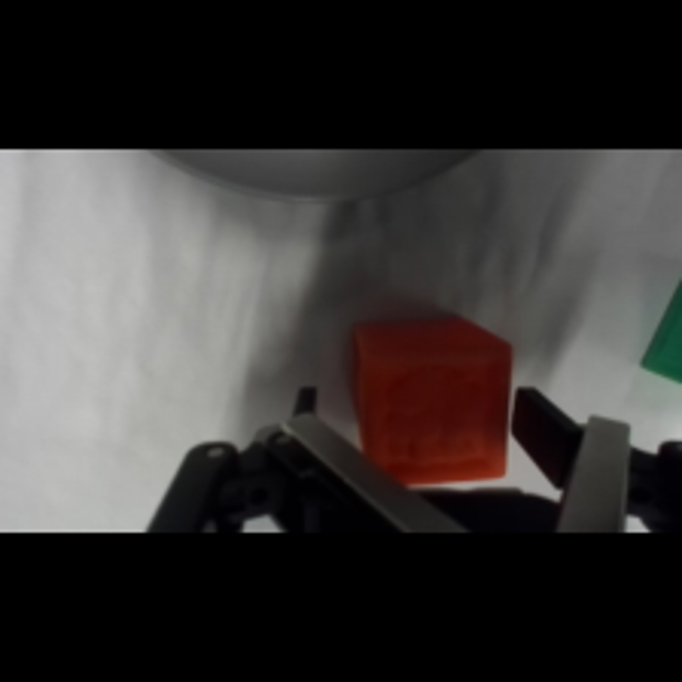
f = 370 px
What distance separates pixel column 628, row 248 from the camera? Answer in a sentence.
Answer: The camera is 6.9 in from pixel column 628, row 248.
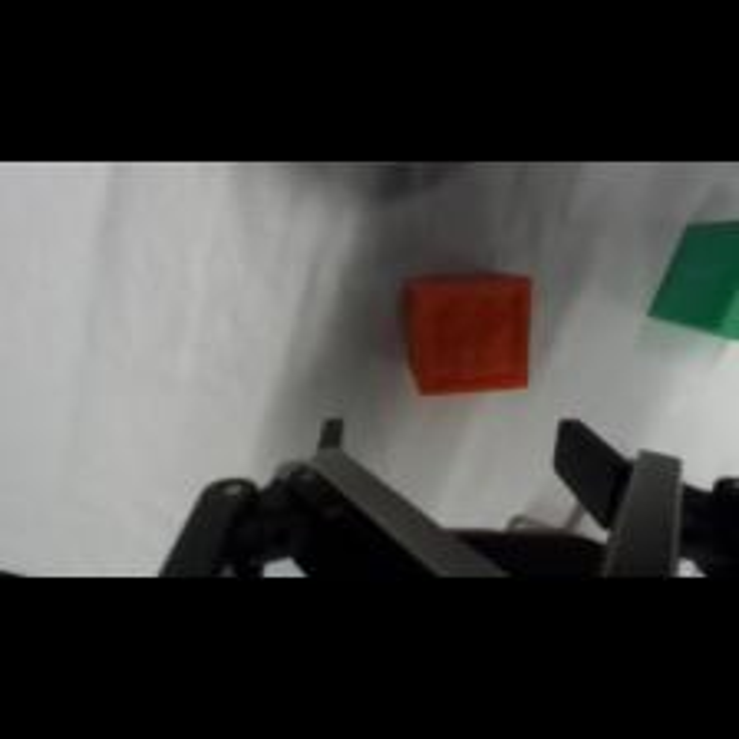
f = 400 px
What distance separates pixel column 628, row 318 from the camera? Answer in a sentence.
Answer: The camera is 9.6 in from pixel column 628, row 318.
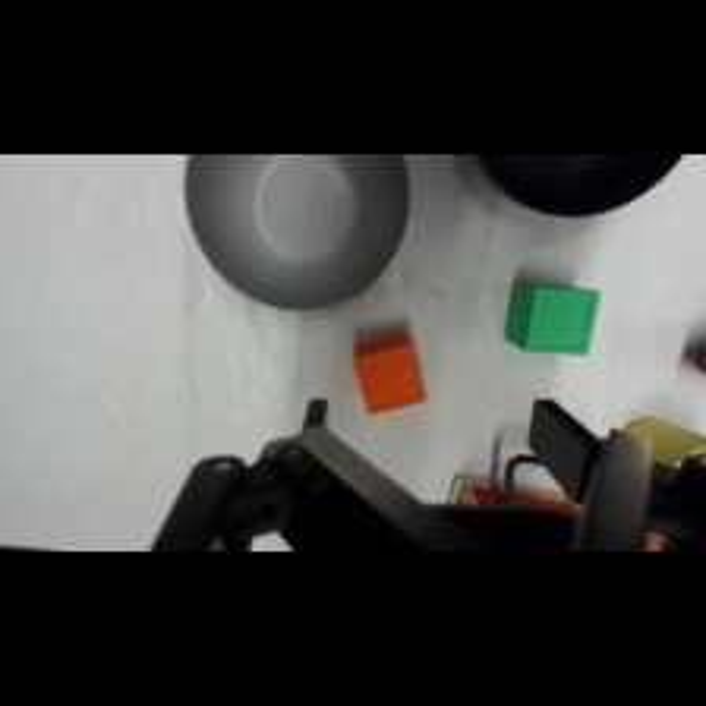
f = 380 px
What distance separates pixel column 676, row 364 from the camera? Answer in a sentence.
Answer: The camera is 15.4 in from pixel column 676, row 364.
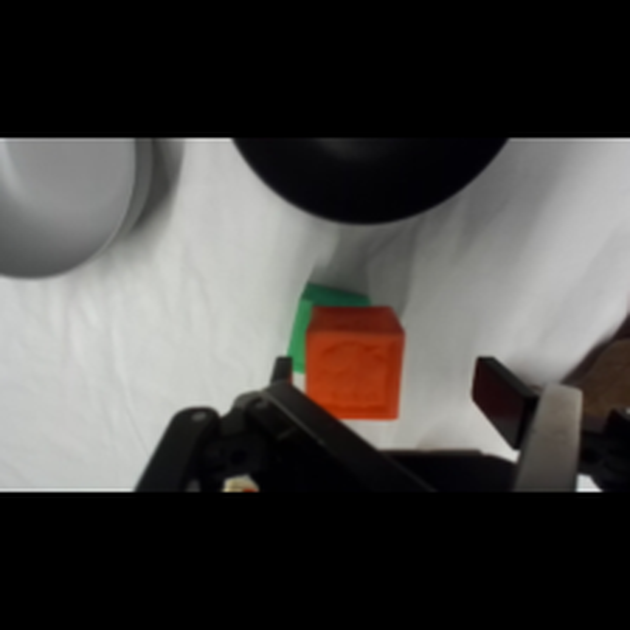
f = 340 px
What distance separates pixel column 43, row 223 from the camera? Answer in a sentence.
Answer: The camera is 10.7 in from pixel column 43, row 223.
